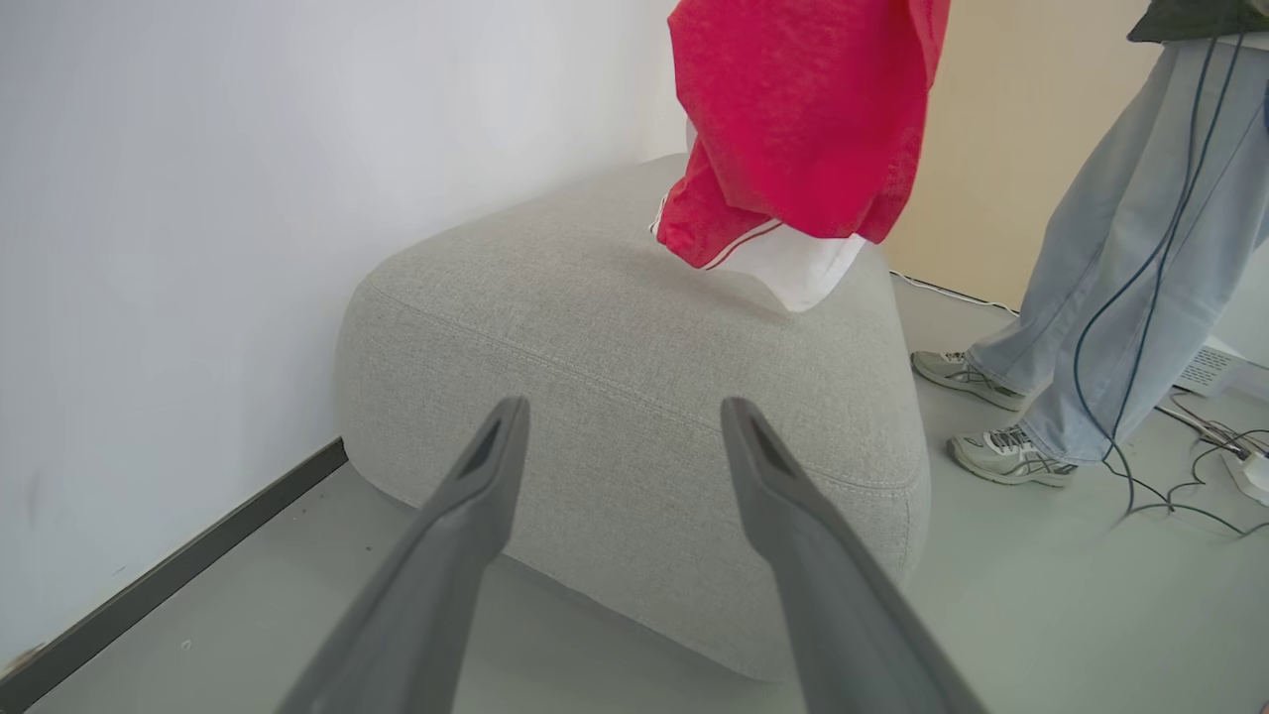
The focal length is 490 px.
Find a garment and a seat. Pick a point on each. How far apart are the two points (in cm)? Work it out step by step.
Garment: at (794, 120), depth ≈ 29.5 cm
Seat: at (615, 326), depth ≈ 39.6 cm
Offset across the image ≈ 16.7 cm
Depth offset = 39.6 - 29.5 = 10.1 cm
Total distance = √(offset across the image² + depth offset²) = √(16.7² + 10.1²) = 19.5 cm
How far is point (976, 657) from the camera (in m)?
0.577
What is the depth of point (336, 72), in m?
0.432
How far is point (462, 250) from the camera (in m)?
0.457
